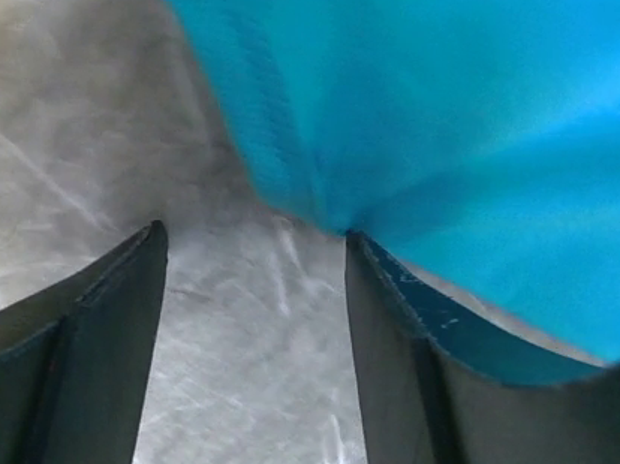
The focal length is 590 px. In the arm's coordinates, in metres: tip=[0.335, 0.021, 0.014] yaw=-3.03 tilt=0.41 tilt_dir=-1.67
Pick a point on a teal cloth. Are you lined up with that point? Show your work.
Teal cloth: at (470, 26)
Where the gripper would land: (253, 230)
Offset right in the image ≈ 0.049 m
Offset up in the image ≈ 0.054 m
Image right, in the arm's axes = (cos(yaw), sin(yaw)) = (cos(-3.03), sin(-3.03)) = (-0.994, -0.111)
Image up, in the arm's axes = (-sin(yaw), cos(yaw)) = (0.111, -0.994)
Move = offset right × image right + offset up × image up = 0.049 × (-0.994, -0.111) + 0.054 × (0.111, -0.994) = (-0.043, -0.059) m
New position = tip + move = (0.335, 0.021) + (-0.043, -0.059) = (0.292, -0.038) m
Length of the move = √((-0.043)² + (-0.059)²) = 0.073 m
Lined up (within 0.02 m)? 0.073 ≥ 0.02, so no
